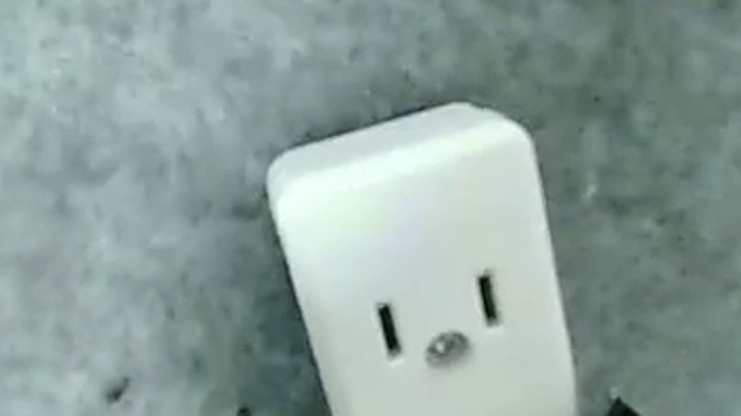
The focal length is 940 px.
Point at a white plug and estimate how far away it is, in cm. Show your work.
Pixel: (413, 224)
Opposite edges: (321, 374), (562, 304)
Span in the image = √((562 - 321)² + (374 - 304)²) = 251 px
True span ≈ 3.0 cm
Distance from the camera = focal length · true span / span in the image = 940 · 3.0 / 251 = 11.2 cm
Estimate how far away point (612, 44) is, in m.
0.125
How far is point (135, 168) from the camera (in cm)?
12.1
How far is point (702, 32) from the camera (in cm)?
12.6
